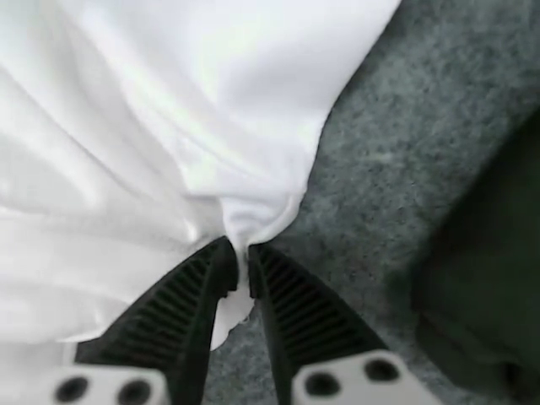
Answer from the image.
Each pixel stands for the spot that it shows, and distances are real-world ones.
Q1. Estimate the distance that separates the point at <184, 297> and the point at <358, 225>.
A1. About 5.6 cm.

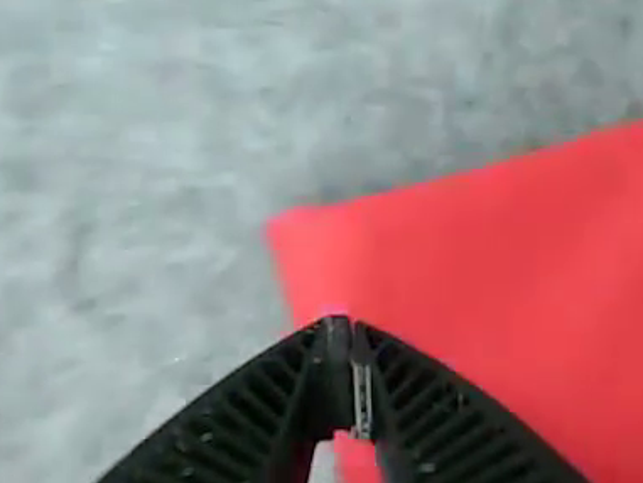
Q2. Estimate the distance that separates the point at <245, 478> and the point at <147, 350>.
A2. About 7.6 cm.

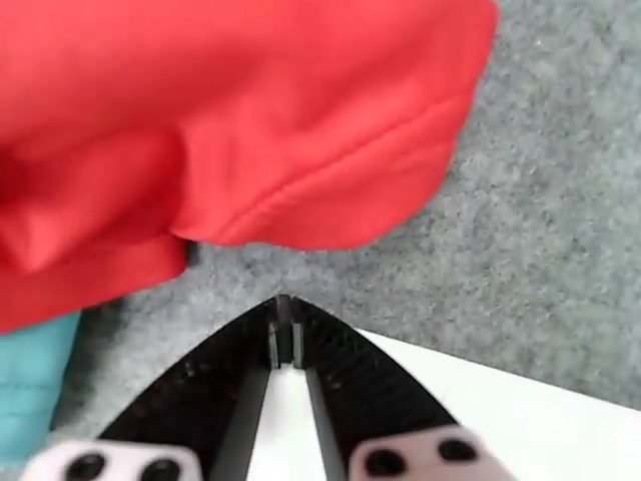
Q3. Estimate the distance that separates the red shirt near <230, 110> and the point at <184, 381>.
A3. About 5.6 cm.

